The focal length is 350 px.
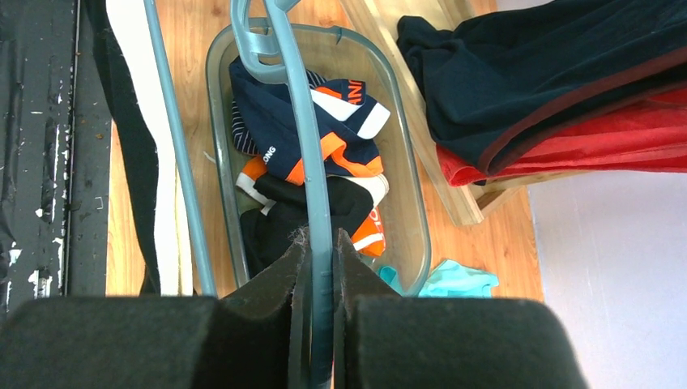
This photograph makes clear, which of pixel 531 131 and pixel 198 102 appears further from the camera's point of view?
pixel 198 102

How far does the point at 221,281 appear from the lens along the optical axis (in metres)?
0.41

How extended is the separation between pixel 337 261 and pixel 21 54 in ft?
1.48

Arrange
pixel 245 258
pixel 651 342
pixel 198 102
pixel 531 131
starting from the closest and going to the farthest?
pixel 245 258
pixel 531 131
pixel 198 102
pixel 651 342

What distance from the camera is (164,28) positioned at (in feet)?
1.42

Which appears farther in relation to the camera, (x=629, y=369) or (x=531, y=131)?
(x=629, y=369)

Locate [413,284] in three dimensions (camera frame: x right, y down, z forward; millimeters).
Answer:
(98, 123, 465)

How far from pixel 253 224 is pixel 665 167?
37.7cm

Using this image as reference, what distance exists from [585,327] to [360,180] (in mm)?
513

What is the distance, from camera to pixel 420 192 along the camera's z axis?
1.519ft

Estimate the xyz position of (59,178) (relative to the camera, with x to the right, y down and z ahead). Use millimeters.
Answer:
(-291, -14, 358)

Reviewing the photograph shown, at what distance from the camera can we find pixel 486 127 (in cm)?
42.5

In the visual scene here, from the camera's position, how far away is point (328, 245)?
11.7 centimetres

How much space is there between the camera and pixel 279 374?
0.06 m

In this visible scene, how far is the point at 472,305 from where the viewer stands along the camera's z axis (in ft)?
0.11

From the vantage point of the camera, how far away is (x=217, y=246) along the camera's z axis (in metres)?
0.41

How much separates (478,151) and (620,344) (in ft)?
1.41
